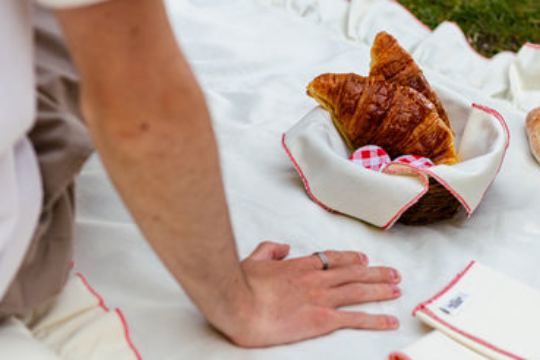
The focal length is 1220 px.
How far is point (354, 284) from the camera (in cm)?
129.2
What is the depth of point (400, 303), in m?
1.312
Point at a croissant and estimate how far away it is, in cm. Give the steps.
Location: (384, 116)
Endpoints: (309, 84), (458, 158)
Size in the image = √((458 − 309)² + (158 − 84)²) = 166 px
Real size ≈ 19.5 cm
Depth = focal length × real size ÷ size in the image = 1220 × 19.5 ÷ 166 = 143.3 cm
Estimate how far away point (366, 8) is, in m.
1.881
